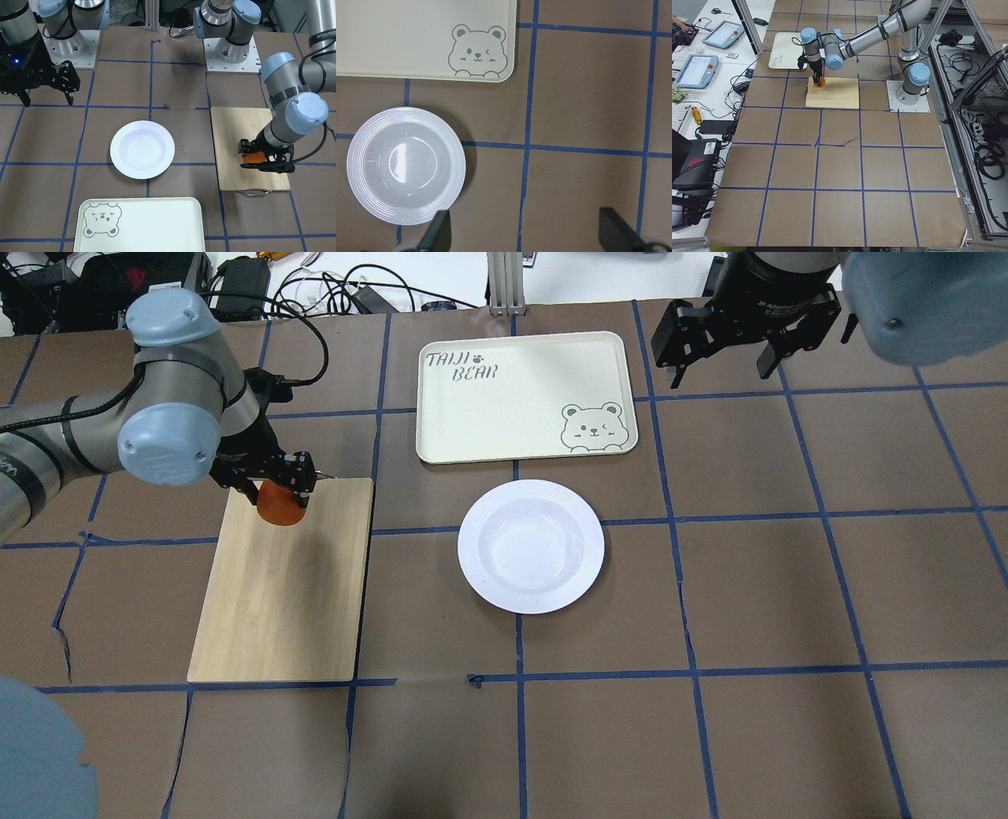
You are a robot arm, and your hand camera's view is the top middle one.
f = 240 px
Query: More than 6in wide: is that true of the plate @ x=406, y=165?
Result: Yes.
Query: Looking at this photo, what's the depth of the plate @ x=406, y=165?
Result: 18.9in.
